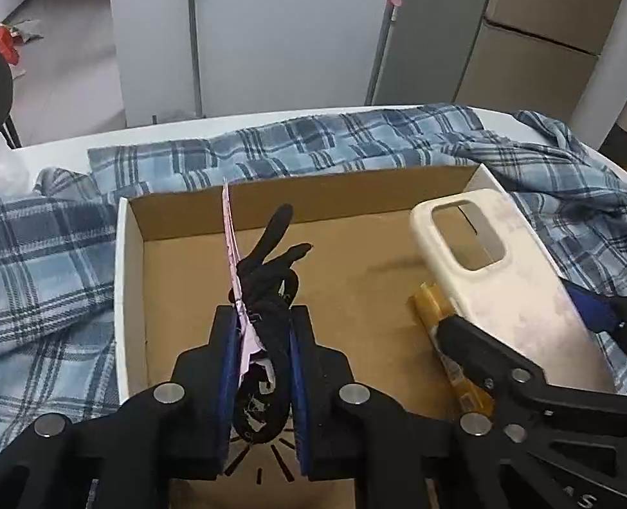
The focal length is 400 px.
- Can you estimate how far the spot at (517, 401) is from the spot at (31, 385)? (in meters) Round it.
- Somewhere around 0.22 meters.
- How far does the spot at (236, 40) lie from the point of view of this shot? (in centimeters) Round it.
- It's about 112 centimeters away.
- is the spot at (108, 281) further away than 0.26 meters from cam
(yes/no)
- no
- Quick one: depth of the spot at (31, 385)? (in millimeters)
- I'd say 157 millimeters.
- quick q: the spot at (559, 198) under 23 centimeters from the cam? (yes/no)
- no
